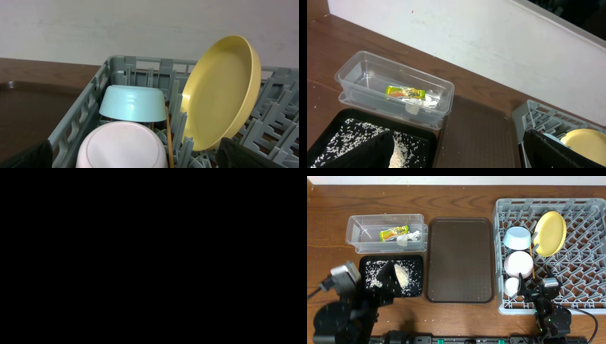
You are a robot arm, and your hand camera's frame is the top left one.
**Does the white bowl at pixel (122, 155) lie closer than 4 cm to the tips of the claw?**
No.

